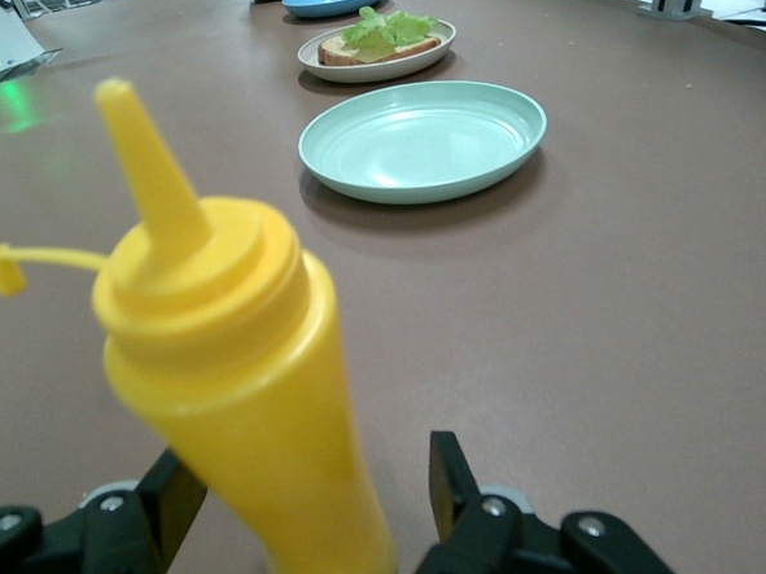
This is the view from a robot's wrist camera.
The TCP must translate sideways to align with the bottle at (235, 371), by 0.4 inches to the left.
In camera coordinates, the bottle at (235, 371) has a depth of 3.3 inches.
